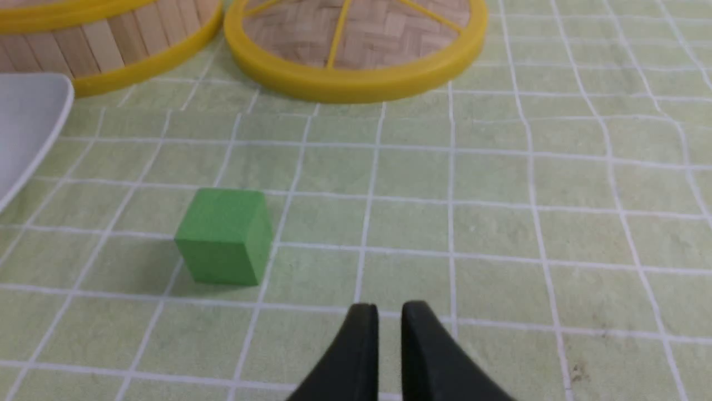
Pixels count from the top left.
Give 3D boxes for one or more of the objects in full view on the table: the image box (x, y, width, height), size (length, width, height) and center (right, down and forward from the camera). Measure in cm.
green cube: [175, 188, 98, 97], [3.6, 3.4, 3.5], [-6.3, 2.0, 25.6] cm

